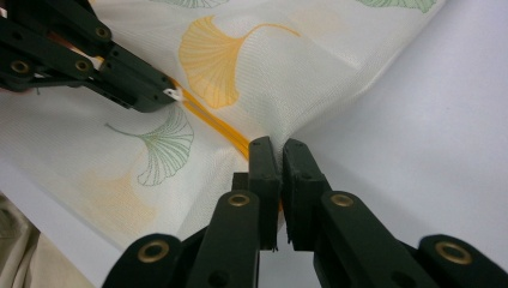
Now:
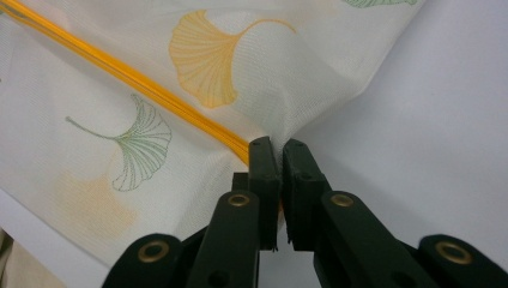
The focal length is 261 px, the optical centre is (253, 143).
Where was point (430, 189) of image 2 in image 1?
[447, 198]
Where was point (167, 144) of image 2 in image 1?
[189, 145]
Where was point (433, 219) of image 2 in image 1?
[450, 228]
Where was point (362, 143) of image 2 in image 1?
[379, 151]
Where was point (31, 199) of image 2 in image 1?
[61, 197]
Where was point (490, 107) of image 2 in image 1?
out of view
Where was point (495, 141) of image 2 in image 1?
out of view
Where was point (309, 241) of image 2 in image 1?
on the gripper
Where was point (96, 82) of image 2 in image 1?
hidden
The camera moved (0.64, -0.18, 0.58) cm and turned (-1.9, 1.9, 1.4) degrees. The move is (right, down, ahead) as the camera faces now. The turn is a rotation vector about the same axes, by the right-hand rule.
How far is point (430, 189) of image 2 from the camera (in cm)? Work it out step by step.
In image 1: (447, 198)
Lens distortion: small
With the camera's turn undone = (447, 198) rotated by (1.9, -1.9, -1.4) degrees = (434, 183)
Disparity in y = 183 − 189 = -6 px, too small to triangulate
Depth ≈ 14.3 cm
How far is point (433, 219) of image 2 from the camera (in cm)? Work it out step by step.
In image 1: (450, 228)
Lens distortion: small
With the camera's turn undone = (450, 228) rotated by (1.9, -1.9, -1.4) degrees = (437, 212)
Disparity in y = 212 − 219 = -7 px, too small to triangulate
Depth ≈ 14.0 cm
